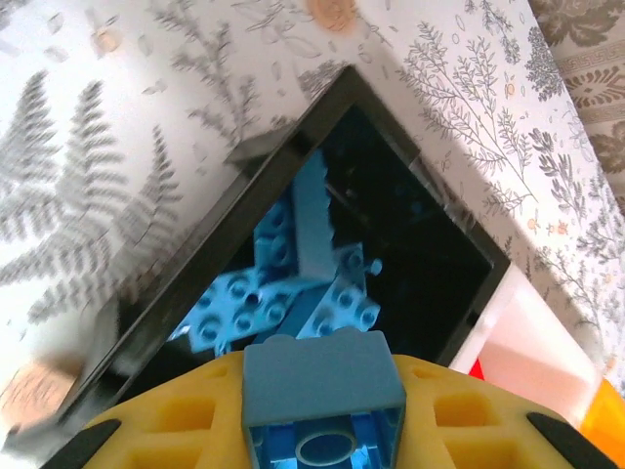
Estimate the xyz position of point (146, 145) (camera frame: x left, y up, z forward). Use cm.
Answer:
(7.8, 4.1, 17.4)

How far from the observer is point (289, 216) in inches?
6.57

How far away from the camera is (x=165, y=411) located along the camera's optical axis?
0.236 ft

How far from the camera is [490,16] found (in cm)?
26.3

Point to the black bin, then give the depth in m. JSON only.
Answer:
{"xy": [431, 187], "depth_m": 0.152}

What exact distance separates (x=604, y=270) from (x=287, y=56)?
1.182 feet

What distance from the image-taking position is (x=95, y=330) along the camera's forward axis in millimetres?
171

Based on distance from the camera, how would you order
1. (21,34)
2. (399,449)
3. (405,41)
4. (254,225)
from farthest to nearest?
(405,41)
(21,34)
(254,225)
(399,449)

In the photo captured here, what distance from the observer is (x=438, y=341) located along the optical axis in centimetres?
16.8

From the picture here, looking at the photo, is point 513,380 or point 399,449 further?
point 513,380

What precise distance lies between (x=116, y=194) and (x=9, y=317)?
2.61 inches

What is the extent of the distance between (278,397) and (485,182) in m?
0.25

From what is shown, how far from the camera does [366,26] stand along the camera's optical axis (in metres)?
0.22

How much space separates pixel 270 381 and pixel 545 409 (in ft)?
0.17

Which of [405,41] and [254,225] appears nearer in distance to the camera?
[254,225]

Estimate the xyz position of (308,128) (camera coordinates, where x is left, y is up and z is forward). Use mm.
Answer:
(3, 35, 125)

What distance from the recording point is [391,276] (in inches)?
8.17

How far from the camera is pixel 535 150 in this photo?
0.983ft

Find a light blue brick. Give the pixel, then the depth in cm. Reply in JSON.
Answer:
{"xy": [321, 366], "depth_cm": 7.8}
